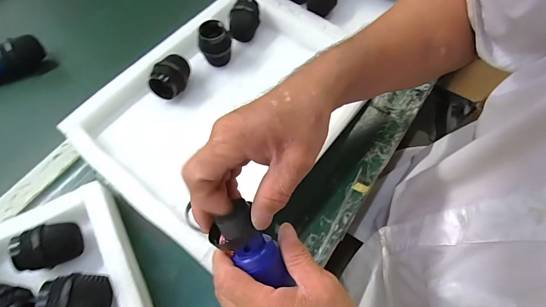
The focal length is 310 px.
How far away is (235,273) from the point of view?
0.229 meters

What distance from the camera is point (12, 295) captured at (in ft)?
1.008

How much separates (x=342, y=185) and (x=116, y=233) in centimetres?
27.7

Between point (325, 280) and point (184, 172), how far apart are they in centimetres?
12.8

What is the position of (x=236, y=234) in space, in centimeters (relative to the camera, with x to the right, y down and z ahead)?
(-2.8, 6.0, 23.4)

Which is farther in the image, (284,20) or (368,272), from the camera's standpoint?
(284,20)

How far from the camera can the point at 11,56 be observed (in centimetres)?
49.2

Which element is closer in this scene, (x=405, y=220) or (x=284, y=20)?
(x=405, y=220)

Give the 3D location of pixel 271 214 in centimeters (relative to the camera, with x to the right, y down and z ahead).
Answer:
(-0.1, 4.5, 23.1)

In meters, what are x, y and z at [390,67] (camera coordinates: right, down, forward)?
(0.106, -0.078, 0.283)

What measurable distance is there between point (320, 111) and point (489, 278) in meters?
0.188

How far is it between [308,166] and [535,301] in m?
0.171

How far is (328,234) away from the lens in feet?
1.254

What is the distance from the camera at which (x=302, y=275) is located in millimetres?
238

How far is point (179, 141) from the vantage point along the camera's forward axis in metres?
0.429

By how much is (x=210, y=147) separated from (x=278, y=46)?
34.0 centimetres

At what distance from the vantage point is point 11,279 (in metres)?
0.332

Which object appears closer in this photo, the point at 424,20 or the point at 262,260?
the point at 262,260

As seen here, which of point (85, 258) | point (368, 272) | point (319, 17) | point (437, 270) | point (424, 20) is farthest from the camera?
point (319, 17)

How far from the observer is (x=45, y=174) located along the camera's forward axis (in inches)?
17.06

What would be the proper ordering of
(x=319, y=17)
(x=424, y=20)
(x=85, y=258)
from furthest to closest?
(x=319, y=17) → (x=85, y=258) → (x=424, y=20)

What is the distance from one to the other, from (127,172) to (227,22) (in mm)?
282

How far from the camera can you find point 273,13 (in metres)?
0.494
